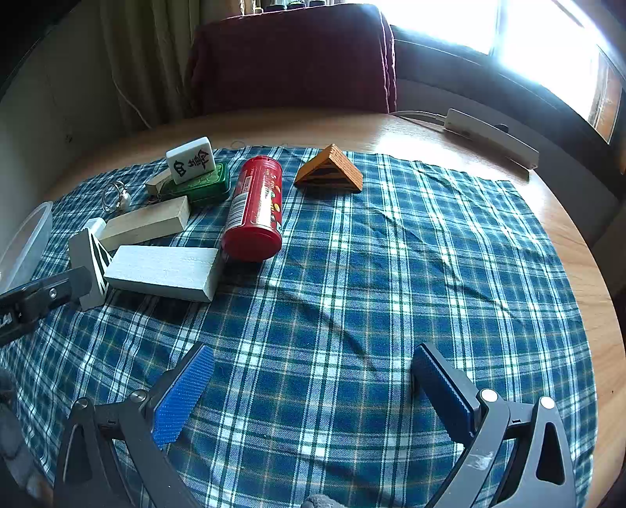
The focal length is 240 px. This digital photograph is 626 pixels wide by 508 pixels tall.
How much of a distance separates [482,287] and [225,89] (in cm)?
62.5

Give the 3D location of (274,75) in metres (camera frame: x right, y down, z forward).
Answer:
(-0.085, -0.422, 0.382)

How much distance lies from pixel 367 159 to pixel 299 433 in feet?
0.820

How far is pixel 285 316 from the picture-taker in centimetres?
12.7

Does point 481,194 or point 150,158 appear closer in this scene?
point 481,194

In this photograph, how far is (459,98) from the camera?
44.5cm

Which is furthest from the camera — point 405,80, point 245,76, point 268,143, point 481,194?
point 405,80

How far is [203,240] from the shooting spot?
166 millimetres

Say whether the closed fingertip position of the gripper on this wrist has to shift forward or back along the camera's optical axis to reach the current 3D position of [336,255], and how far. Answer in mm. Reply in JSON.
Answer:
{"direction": "forward", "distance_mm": 23}

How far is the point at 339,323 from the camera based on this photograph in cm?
12.4

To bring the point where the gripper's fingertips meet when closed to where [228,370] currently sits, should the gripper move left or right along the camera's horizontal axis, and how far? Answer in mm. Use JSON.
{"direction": "left", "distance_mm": 44}

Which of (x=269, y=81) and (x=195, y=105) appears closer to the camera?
(x=269, y=81)

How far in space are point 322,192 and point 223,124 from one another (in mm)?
280

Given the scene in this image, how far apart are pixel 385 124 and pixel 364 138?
9.1 centimetres

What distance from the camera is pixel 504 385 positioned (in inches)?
3.67

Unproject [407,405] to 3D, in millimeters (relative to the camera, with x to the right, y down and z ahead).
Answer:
(45, 65, 96)

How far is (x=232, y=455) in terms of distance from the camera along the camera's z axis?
0.082 meters

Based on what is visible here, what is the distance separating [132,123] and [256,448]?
990 mm

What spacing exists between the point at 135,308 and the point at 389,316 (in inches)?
6.42

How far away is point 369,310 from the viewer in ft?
0.421

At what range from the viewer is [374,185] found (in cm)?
20.2

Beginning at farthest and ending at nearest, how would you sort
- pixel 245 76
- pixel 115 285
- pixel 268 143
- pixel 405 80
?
pixel 405 80
pixel 245 76
pixel 268 143
pixel 115 285

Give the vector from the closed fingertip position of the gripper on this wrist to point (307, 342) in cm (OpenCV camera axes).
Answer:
(-0.4, 0.0, -1.1)

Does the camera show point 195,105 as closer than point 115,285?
No

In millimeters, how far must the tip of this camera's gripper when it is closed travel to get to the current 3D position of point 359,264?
52

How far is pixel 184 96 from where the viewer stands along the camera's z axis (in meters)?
0.454

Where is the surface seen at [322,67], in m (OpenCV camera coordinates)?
(0.017, -0.411, 0.352)
